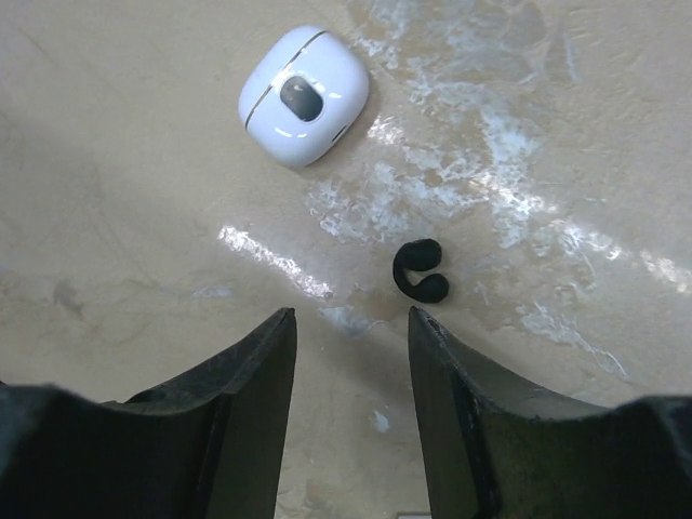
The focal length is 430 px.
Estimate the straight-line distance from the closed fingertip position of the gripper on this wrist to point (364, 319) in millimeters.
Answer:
41

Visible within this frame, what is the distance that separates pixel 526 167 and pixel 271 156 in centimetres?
11.0

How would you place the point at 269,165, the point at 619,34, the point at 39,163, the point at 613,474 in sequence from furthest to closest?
the point at 39,163, the point at 269,165, the point at 619,34, the point at 613,474

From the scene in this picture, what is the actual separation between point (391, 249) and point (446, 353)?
9.0 centimetres

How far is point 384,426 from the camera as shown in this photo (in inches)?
7.51

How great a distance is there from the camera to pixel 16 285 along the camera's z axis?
24.1 centimetres

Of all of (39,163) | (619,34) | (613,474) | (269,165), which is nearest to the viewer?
(613,474)

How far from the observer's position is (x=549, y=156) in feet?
0.545

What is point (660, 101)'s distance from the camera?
15.5cm

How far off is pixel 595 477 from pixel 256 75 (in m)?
0.175

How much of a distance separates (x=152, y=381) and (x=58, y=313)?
70mm

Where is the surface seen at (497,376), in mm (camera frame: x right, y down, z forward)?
(29, 22, 85)

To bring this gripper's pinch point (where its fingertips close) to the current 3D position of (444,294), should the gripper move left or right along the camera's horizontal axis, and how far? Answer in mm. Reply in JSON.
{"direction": "right", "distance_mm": 38}

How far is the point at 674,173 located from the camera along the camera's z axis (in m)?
0.156

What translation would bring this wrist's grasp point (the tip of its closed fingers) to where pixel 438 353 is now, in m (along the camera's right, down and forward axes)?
(0.021, 0.002, -0.050)

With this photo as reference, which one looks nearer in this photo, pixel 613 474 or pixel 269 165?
pixel 613 474

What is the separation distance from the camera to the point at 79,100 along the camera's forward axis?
0.729 feet

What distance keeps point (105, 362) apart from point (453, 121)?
0.215m

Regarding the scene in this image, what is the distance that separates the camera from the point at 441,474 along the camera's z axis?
9.0cm

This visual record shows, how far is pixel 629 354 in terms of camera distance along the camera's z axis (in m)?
0.163

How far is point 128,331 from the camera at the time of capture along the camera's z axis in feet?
0.733

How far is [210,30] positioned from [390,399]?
0.191m

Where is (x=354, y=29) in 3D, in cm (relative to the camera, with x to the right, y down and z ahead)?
(0.0, -10.2, 18.3)

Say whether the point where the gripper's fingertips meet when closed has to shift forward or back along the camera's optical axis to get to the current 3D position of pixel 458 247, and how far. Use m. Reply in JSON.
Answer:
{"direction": "forward", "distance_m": 0.028}

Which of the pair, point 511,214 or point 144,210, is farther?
point 144,210

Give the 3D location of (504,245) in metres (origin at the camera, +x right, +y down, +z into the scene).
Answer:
(0.061, -0.008, 0.173)
